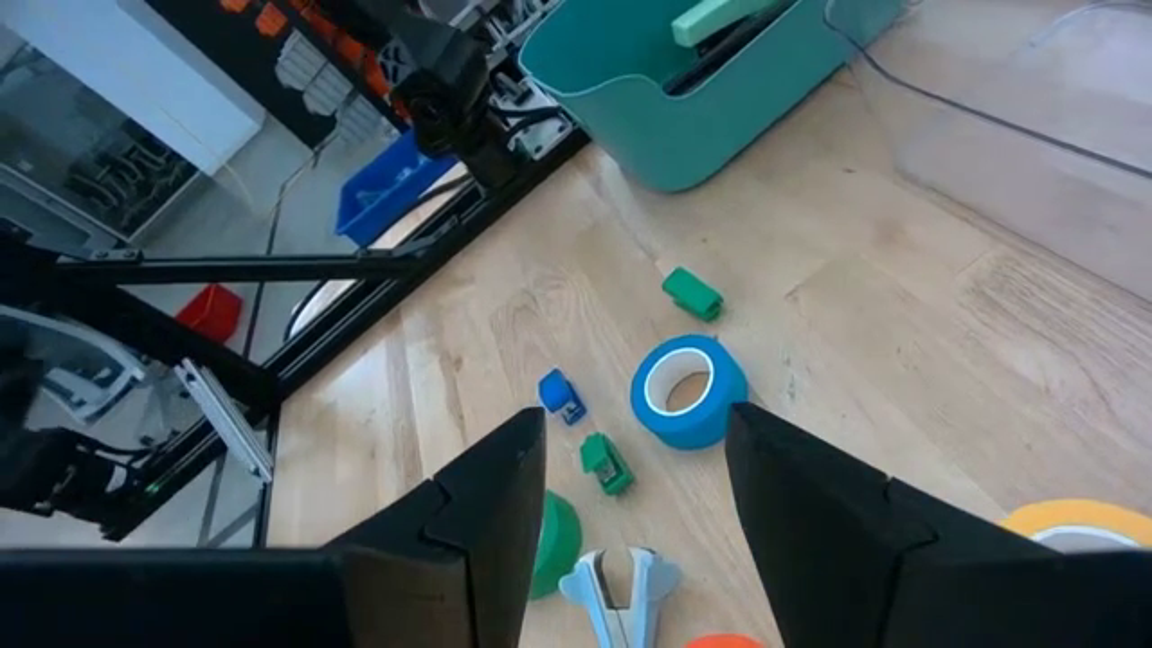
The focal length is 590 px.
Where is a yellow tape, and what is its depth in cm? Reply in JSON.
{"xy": [1050, 515], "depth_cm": 20.3}
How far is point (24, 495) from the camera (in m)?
0.616
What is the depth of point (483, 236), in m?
0.602
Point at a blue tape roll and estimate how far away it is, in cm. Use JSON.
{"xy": [690, 429], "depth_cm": 30.9}
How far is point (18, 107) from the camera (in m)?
4.112
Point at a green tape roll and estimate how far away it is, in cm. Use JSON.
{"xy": [558, 549], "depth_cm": 31.9}
